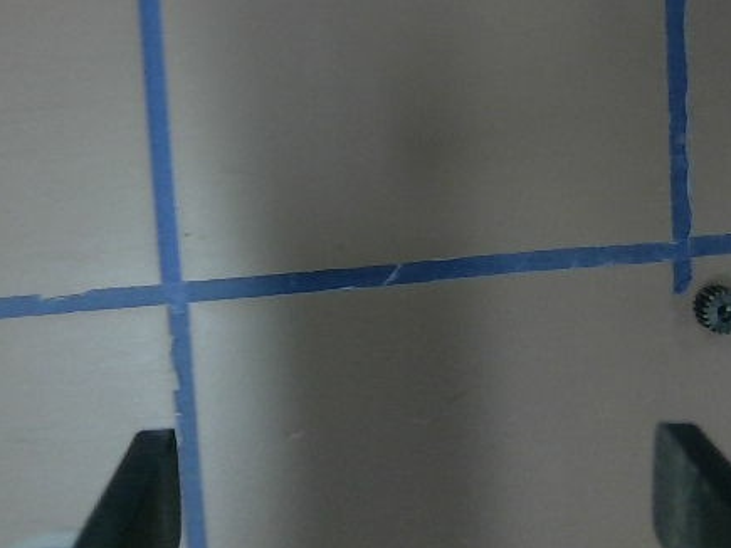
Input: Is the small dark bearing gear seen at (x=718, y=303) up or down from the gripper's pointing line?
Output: Down.
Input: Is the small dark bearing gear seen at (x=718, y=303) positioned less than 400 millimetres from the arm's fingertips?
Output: Yep.
